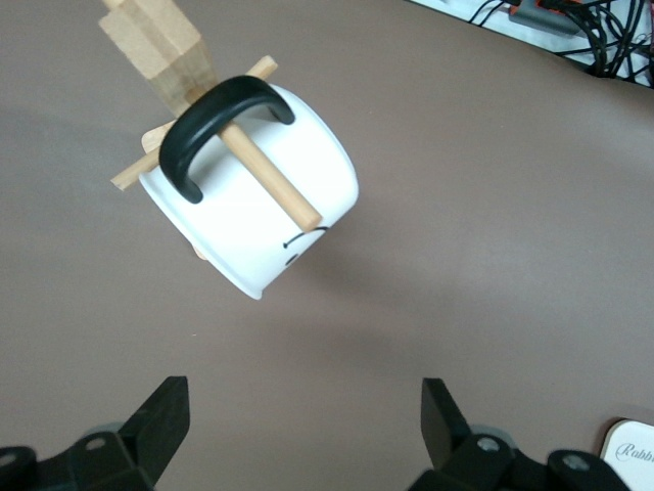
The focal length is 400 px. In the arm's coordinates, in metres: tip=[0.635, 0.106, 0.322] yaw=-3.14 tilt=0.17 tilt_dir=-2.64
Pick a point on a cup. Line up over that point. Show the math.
Cup: pixel (254, 198)
Spot straight below the gripper: (284, 299)
Offset right in the picture ≈ -0.021 m
Offset up in the picture ≈ 0.088 m
Picture right, in the arm's axes = (cos(yaw), sin(yaw)) = (cos(-3.14), sin(-3.14)) = (-1.000, -0.002)
Picture up, in the arm's axes = (-sin(yaw), cos(yaw)) = (0.002, -1.000)
Move = offset right · picture right + offset up · picture up = -0.021 · (-1.000, -0.002) + 0.088 · (0.002, -1.000) = (0.021, -0.088) m
Target = tip + move = (0.635, 0.106) + (0.021, -0.088) = (0.656, 0.018) m
Distance to move = √(0.021² + (-0.088)²) = 0.090 m
Already lined up (within 0.02 m)? 0.090 ≥ 0.02, so no
